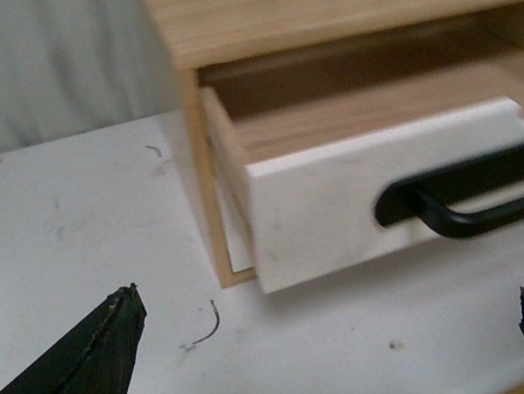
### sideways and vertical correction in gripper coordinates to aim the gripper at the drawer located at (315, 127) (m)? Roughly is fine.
0.02 m to the right, then 0.07 m down.

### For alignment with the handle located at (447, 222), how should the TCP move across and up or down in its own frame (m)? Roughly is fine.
0.07 m to the right, then 0.06 m down.

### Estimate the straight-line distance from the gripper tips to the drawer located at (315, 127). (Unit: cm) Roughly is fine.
26 cm.

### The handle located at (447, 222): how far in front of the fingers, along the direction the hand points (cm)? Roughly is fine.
10 cm.

